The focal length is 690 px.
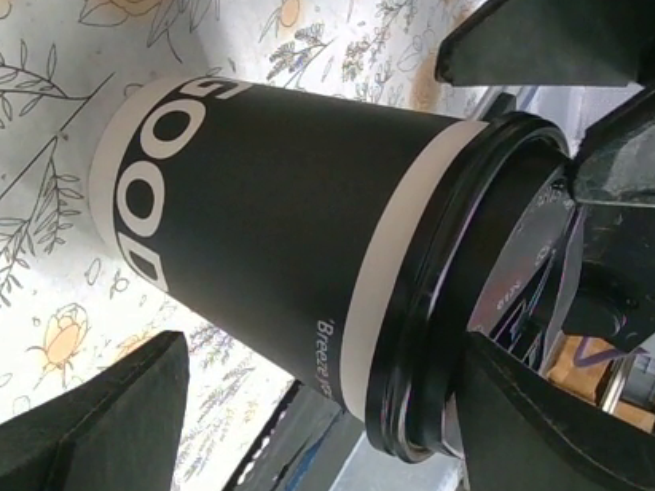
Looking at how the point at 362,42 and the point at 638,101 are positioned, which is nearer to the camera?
the point at 638,101

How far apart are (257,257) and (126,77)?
75 millimetres

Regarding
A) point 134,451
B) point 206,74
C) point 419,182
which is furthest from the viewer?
point 206,74

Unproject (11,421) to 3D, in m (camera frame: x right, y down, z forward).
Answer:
(-0.043, 0.024, 0.093)

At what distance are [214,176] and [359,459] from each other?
36.2 centimetres

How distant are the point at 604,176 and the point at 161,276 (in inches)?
4.48

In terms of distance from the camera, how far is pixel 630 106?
14.8 cm

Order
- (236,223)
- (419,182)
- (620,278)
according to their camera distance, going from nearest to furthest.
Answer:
1. (419,182)
2. (236,223)
3. (620,278)

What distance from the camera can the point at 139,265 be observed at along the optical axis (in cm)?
19.2

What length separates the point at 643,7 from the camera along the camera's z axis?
0.21 m

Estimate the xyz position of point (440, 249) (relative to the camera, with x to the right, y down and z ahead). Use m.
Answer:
(0.021, 0.001, 0.130)

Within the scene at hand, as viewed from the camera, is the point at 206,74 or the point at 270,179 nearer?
the point at 270,179

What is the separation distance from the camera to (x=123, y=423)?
0.10 meters

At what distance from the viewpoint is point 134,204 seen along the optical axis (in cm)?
18.1

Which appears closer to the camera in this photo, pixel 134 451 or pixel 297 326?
pixel 134 451

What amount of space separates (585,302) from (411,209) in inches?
10.69

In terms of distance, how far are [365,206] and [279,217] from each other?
2.2cm

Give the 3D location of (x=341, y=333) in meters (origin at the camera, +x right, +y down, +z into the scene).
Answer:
(0.003, 0.018, 0.141)

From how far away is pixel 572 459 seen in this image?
0.08 m

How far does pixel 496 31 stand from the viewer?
20.1cm

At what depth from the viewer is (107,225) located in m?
0.19

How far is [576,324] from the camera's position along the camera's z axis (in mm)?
385

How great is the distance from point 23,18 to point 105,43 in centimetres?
2.6
